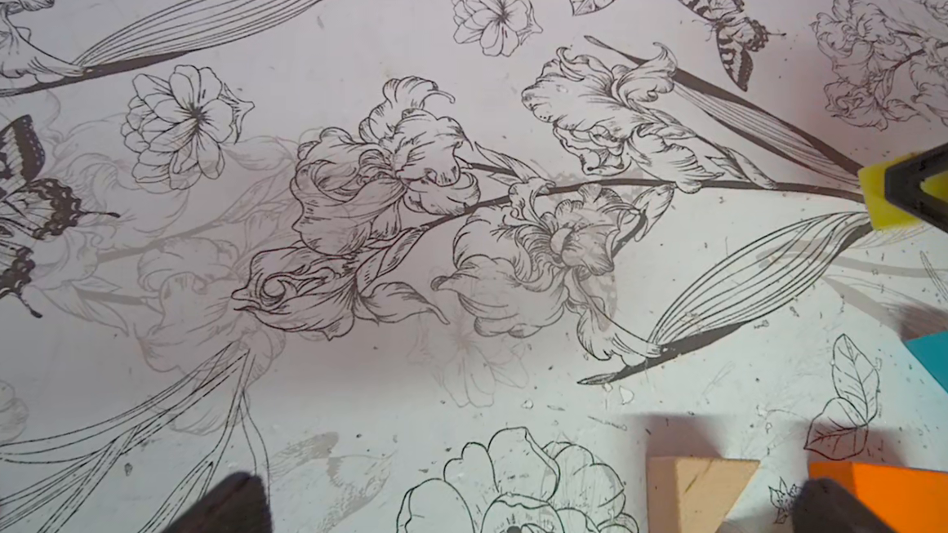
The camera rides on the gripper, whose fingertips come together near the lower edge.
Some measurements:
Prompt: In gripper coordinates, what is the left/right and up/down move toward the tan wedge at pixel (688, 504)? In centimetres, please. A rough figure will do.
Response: Aligning the claw with the tan wedge at pixel (688, 504) in the tool frame takes 6 centimetres to the right and 11 centimetres down.

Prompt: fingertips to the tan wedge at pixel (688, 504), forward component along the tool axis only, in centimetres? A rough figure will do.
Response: Ignoring sideways offset, the tan wedge at pixel (688, 504) is ahead of the fingertips along the gripper's pointing direction by 8 centimetres.

